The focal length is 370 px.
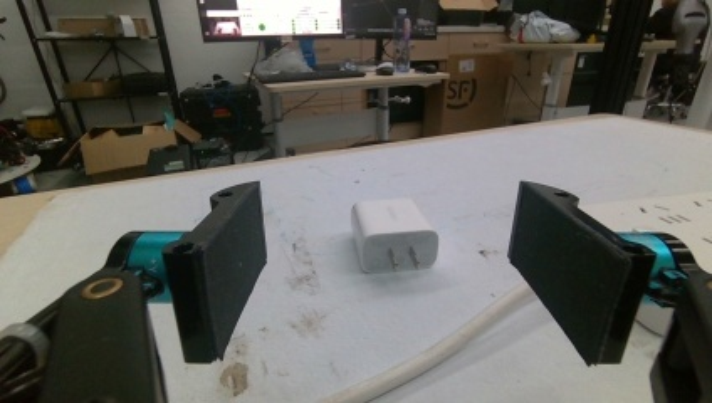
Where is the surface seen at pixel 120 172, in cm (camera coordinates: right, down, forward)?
(-138.5, -17.2, 212.3)

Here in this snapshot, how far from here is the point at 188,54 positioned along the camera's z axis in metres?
2.659

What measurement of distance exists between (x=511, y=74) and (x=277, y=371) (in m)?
2.929

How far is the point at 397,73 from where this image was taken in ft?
5.306

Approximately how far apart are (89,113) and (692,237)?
323.1 centimetres

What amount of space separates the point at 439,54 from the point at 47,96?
9.092ft

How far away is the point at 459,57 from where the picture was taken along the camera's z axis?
2.474 metres

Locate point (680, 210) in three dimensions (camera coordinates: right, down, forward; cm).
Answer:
(20.6, 0.6, 22.9)

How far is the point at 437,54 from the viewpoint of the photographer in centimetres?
264.7

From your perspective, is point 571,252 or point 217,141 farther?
point 217,141

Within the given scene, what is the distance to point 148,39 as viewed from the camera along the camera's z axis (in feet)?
8.418

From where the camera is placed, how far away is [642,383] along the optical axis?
0.152 meters

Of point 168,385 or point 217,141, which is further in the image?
point 217,141

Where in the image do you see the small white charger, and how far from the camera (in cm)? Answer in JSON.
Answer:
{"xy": [393, 232], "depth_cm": 21.3}

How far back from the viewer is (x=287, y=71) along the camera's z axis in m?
1.621

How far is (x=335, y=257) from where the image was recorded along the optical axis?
0.242m

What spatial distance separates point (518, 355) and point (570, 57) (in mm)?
2445

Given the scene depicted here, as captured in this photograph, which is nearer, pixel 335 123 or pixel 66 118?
pixel 335 123
